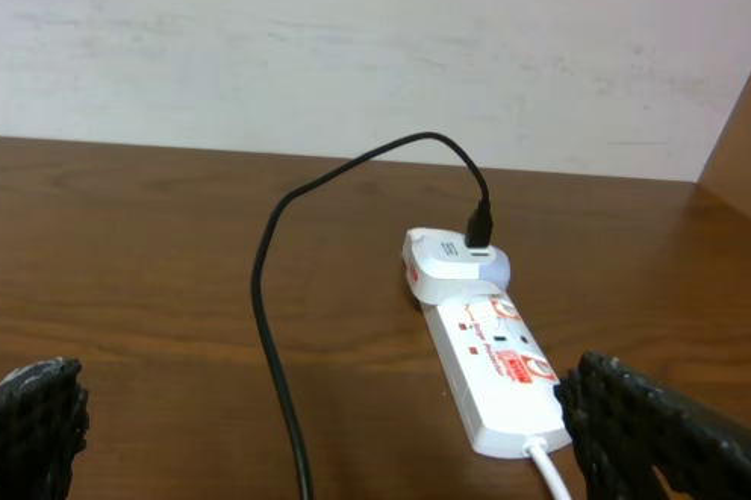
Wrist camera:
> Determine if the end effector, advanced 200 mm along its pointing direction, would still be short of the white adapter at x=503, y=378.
No
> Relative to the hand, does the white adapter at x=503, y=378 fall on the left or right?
Right
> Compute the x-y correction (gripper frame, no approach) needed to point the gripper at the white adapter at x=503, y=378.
117 mm to the right; 140 mm down
